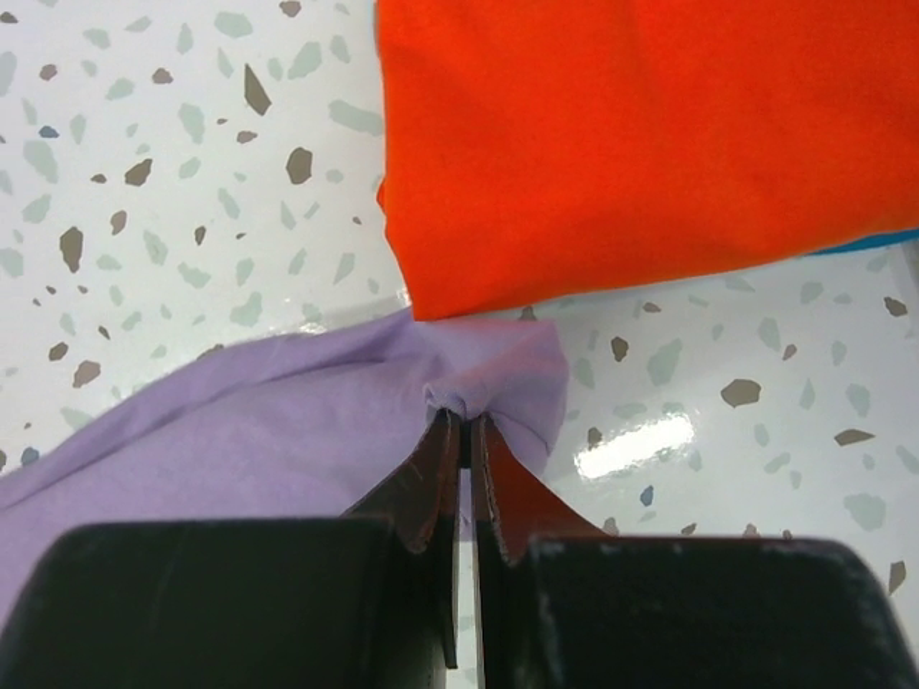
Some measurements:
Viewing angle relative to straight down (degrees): 9
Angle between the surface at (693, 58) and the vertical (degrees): 86
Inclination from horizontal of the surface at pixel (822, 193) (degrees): 17
